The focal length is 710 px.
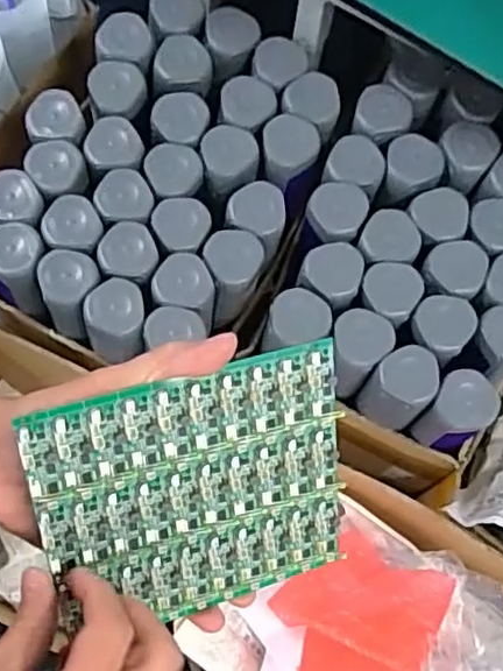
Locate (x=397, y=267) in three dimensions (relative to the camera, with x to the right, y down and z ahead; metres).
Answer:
(0.198, -0.084, 1.037)

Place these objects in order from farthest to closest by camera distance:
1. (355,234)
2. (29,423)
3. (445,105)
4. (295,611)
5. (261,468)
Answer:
(445,105)
(355,234)
(295,611)
(261,468)
(29,423)

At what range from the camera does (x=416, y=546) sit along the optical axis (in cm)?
103.8

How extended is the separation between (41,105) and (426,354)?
65.4cm

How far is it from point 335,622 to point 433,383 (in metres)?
0.342

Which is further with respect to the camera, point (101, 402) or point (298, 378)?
point (298, 378)

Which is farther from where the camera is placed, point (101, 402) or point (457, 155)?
point (457, 155)

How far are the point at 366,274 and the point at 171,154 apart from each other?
12.86 inches

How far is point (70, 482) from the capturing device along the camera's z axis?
1.075ft

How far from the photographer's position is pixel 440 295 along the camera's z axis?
1.022 metres

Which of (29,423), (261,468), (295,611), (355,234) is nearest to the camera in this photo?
(29,423)

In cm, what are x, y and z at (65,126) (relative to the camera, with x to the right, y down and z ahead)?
(-27.2, -29.0, 108.0)

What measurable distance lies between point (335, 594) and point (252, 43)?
32.66 inches

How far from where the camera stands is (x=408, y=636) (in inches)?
33.98

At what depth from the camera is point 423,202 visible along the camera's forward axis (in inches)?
42.92

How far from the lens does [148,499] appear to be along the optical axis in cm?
34.8

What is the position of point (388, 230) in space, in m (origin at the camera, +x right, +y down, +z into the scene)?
(0.188, -0.137, 1.065)

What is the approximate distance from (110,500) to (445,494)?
0.869m

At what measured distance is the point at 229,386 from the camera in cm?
35.9

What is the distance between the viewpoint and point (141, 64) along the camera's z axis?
1.142m

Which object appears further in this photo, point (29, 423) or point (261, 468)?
point (261, 468)

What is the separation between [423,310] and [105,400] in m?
0.744

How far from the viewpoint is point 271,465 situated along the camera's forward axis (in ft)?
1.246
